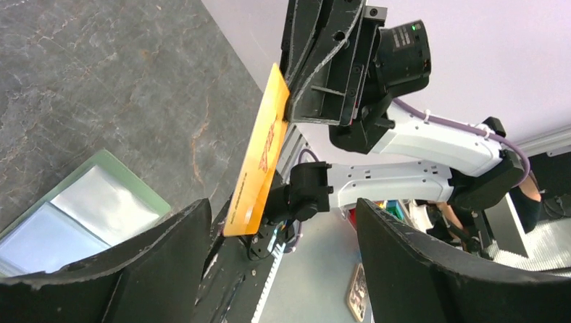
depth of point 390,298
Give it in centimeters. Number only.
9.9
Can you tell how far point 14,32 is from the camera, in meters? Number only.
0.354
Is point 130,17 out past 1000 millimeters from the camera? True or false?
false
